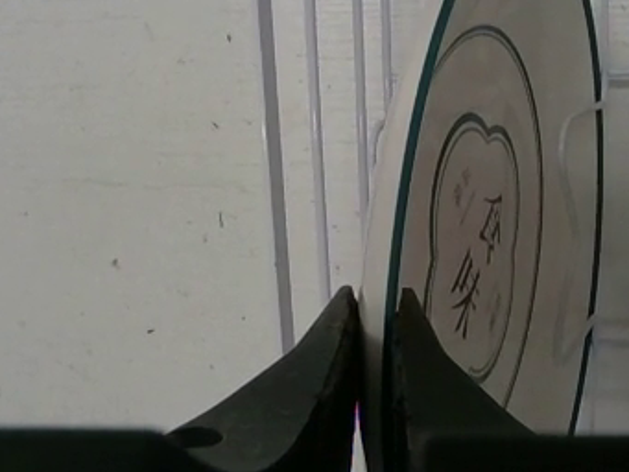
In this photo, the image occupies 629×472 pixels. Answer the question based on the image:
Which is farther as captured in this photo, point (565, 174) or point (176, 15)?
point (176, 15)

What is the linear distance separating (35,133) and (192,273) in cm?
10.5

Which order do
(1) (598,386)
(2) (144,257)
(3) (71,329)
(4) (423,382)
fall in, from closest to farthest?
(4) (423,382), (1) (598,386), (2) (144,257), (3) (71,329)

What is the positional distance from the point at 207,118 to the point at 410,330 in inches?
9.70

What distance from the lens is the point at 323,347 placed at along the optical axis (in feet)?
0.36

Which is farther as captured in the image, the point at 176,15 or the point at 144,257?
the point at 144,257

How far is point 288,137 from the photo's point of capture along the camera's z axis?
0.33 m

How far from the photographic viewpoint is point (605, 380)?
30.9cm

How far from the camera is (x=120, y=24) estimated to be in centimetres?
34.8

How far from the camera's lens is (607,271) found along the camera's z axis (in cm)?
29.7

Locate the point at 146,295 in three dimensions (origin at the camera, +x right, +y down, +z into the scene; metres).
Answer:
(-0.083, 0.030, 0.375)

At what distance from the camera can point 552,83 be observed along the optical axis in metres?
0.22

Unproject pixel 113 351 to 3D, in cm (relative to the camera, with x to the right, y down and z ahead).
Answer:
(-10.2, 5.9, 38.8)

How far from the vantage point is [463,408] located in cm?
8.5

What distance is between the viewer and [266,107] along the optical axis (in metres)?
0.33

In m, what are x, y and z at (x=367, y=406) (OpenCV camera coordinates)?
(0.010, 0.030, 0.127)

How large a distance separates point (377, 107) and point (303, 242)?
2.83 inches

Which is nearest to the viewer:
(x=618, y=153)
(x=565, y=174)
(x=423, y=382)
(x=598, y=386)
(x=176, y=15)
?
(x=423, y=382)

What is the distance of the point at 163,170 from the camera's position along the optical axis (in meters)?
0.36

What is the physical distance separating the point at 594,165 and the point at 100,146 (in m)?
0.23

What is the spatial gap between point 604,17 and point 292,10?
13.3cm

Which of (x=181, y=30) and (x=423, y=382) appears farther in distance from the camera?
(x=181, y=30)

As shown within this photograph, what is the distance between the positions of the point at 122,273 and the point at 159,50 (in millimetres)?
112
